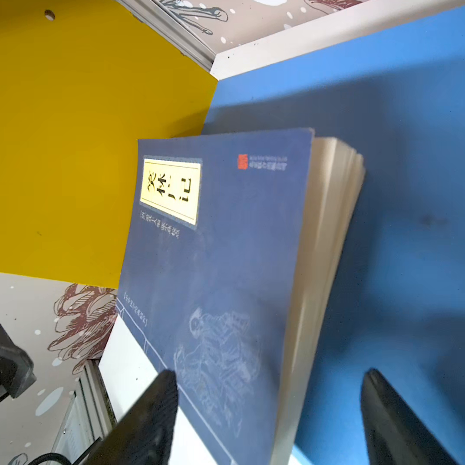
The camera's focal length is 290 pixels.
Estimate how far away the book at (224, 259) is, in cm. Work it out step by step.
Real size ≈ 12.8 cm
Opposite edges: (184, 412), (258, 132)
Size in pixels = √((258 - 184)² + (412 - 132)²) = 290 px
Depth = focal length · real size / size in pixels = 290 · 12.8 / 290 = 12.8 cm
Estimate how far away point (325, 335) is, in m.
0.133
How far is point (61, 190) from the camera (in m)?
0.215
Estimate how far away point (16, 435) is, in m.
0.636
